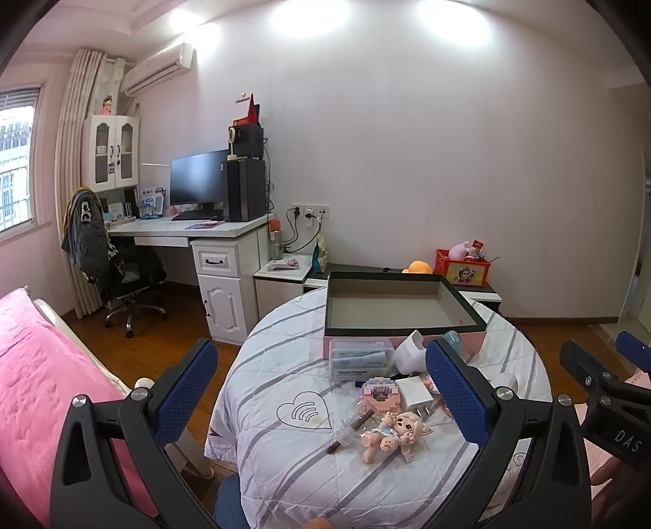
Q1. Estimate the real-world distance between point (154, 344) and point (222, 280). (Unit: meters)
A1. 0.737 m

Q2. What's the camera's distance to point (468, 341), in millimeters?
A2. 358 mm

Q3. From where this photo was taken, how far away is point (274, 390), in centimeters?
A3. 30.8 cm

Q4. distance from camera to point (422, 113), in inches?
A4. 49.9 in

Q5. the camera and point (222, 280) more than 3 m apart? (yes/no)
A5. No

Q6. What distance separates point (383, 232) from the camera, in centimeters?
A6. 157.3 cm

